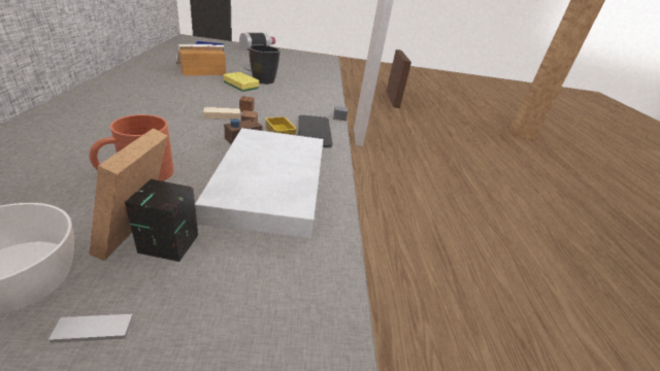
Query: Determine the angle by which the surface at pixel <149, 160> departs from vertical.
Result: 19°
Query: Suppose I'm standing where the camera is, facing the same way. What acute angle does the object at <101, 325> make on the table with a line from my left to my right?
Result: 9°
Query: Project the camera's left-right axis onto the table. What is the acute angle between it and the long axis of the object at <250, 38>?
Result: 44°
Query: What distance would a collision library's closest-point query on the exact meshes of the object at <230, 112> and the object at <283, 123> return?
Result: 67 mm
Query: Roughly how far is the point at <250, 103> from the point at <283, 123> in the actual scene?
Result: 101 mm
